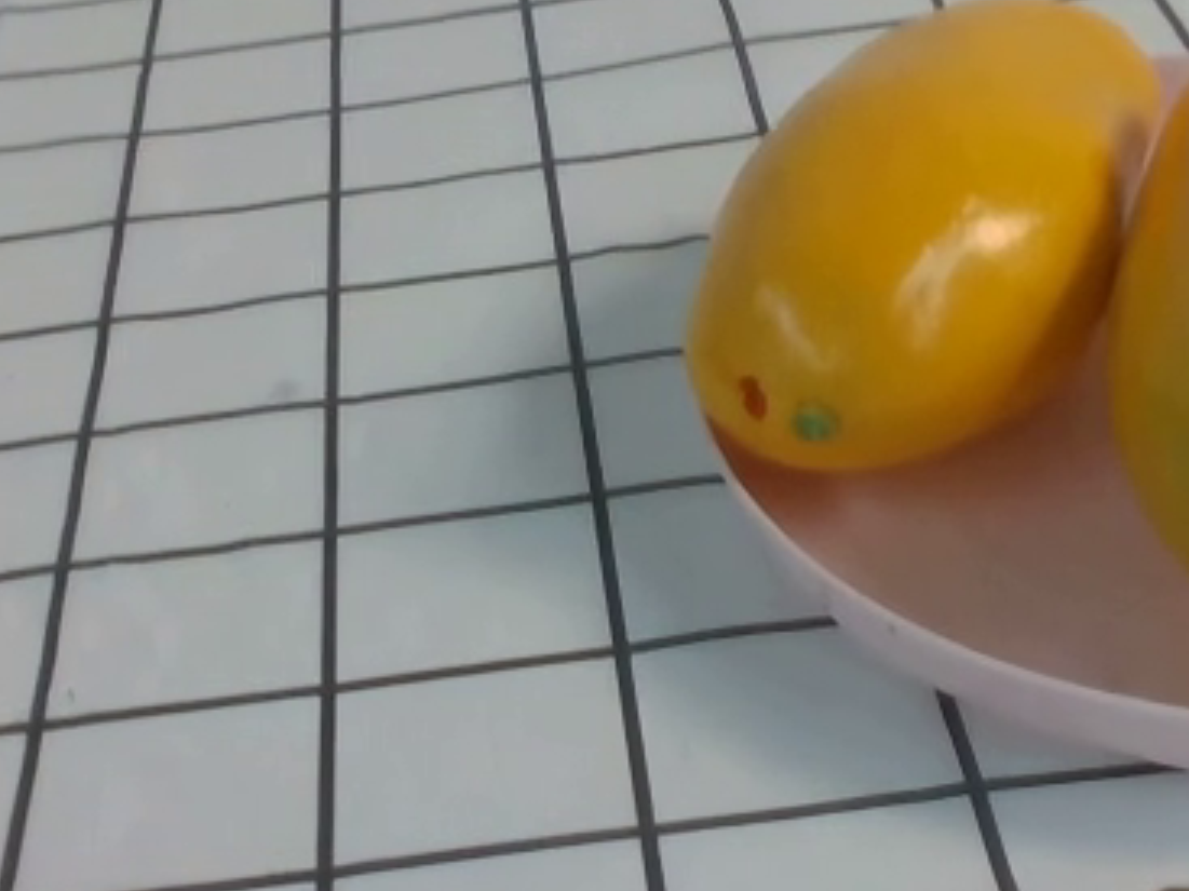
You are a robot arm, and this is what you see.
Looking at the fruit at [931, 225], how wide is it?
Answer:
around 2.4 in
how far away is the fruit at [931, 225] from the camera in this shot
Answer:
around 11.8 in
